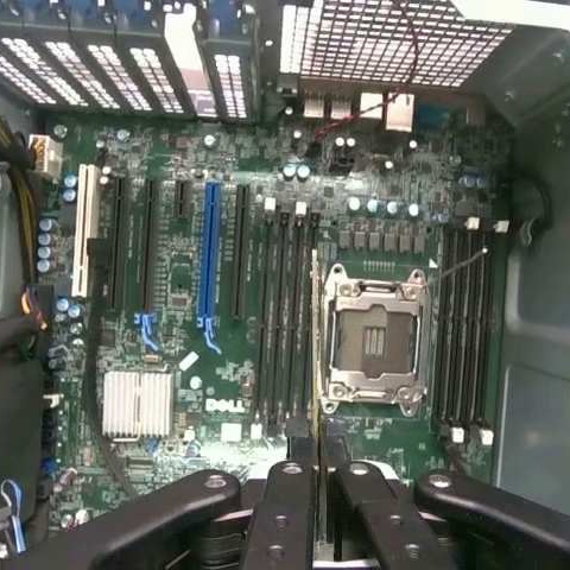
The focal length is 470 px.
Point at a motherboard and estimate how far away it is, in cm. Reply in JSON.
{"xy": [299, 273], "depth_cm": 32.1}
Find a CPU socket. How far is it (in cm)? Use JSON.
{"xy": [375, 321], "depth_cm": 32.3}
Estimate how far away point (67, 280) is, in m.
0.313
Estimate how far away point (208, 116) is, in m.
0.311
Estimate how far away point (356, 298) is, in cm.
32.0
